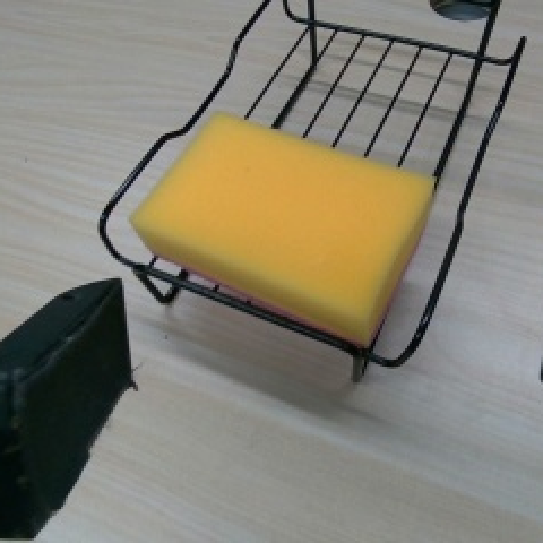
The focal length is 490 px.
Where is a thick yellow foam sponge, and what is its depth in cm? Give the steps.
Position in the image: (286, 218)
Edge pixels: (173, 166), (406, 266)
Size in pixels = sqrt((406 - 173)^2 + (266 - 166)^2) = 254 px
Real size: about 10.8 cm
Depth = focal length * real size / size in pixels = 490 * 10.8 / 254 = 20.8 cm
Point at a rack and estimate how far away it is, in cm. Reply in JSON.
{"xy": [363, 71], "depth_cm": 33.2}
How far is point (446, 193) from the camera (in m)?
0.28
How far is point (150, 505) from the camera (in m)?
0.21
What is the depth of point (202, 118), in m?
0.33
